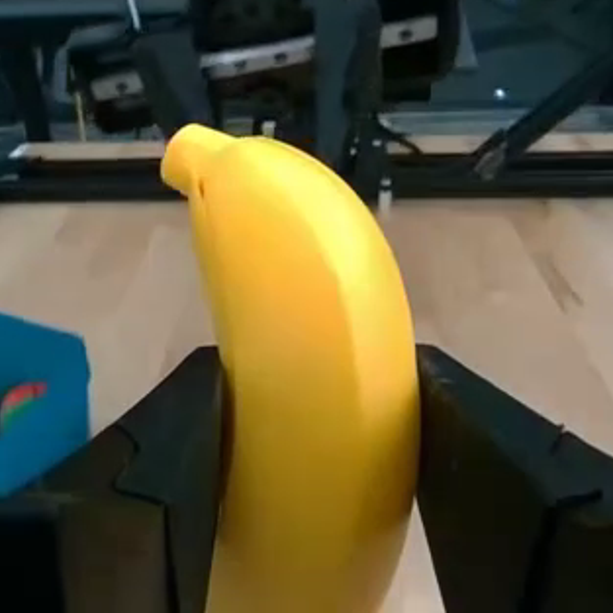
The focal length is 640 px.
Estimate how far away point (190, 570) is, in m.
0.073
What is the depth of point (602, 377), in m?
0.400
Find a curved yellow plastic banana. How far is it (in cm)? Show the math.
Location: (296, 261)
Endpoints: (228, 373), (415, 353)
Apparent span = √((415 − 228)² + (373 − 353)²) = 188 px
Physical span ≈ 2.7 cm
Depth = focal length × physical span ÷ apparent span = 640 × 2.7 ÷ 188 = 9.2 cm
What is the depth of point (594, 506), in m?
0.057
